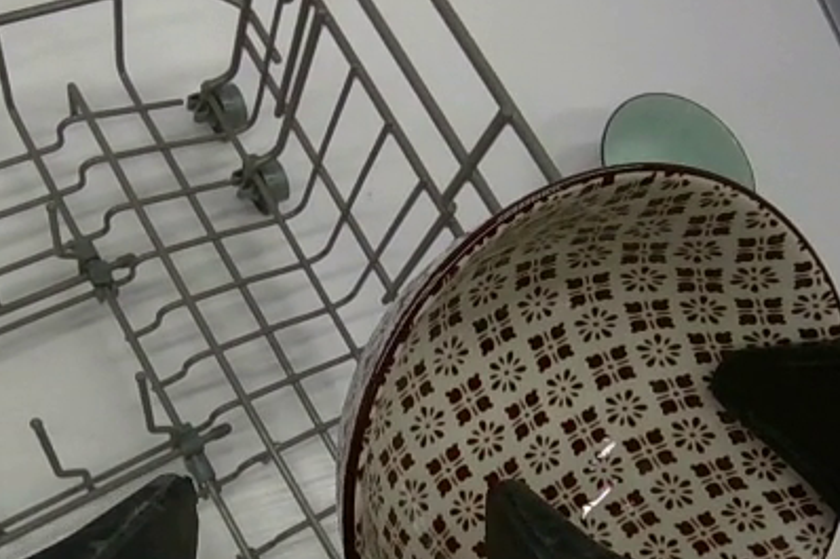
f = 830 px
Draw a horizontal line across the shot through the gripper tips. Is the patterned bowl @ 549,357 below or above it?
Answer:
above
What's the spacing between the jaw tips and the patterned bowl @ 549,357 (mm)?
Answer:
roughly 67 mm
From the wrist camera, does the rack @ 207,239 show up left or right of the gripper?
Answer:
left
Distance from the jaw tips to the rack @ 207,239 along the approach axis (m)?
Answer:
roughly 0.269 m
